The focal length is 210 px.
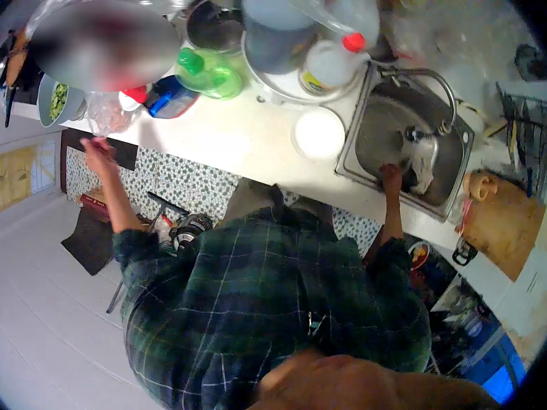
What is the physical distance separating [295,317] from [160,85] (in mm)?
495

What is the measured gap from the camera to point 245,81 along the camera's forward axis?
47.6 cm

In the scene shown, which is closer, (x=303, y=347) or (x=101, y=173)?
(x=303, y=347)

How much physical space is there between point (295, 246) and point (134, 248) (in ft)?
1.052

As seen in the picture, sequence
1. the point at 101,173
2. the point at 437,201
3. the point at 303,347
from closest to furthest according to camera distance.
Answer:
the point at 303,347 < the point at 101,173 < the point at 437,201

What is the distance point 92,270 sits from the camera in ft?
2.933

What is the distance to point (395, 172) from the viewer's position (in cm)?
54.7

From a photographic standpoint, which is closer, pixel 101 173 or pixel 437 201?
pixel 101 173

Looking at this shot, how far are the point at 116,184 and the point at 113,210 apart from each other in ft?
0.192

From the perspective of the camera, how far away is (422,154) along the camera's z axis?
0.725 meters

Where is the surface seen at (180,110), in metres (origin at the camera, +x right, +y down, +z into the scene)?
(-0.238, -0.248, 0.473)

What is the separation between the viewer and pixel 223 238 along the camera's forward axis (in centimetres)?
34.0

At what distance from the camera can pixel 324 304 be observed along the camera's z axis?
0.229 m

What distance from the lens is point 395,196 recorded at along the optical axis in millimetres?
545

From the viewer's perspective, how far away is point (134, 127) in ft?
1.702

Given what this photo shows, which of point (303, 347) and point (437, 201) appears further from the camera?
point (437, 201)

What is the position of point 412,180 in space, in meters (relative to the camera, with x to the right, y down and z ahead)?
(0.583, -0.096, 0.739)

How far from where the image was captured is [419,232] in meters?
0.665

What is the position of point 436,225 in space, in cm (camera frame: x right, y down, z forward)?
(64.3, 8.5, 64.0)

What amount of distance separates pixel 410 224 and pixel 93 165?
3.205ft

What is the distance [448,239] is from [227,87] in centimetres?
97.0

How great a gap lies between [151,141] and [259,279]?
0.545m

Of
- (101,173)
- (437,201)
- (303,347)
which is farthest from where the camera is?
(437,201)
